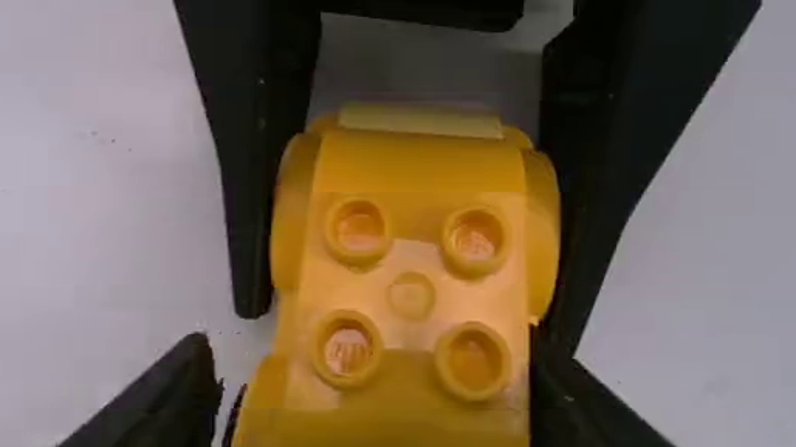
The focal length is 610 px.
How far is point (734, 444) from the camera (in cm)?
12.6
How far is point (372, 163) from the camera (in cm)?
9.9
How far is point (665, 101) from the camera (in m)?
0.102
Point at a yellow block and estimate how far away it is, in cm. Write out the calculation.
Pixel: (415, 243)
Endpoints: (280, 301), (529, 334)
Size in pixels = sqrt((529 - 280)^2 + (334 - 301)^2) = 251 px
Actual size: about 3.8 cm
Depth = focal length * actual size / size in pixels = 610 * 3.8 / 251 = 9.2 cm
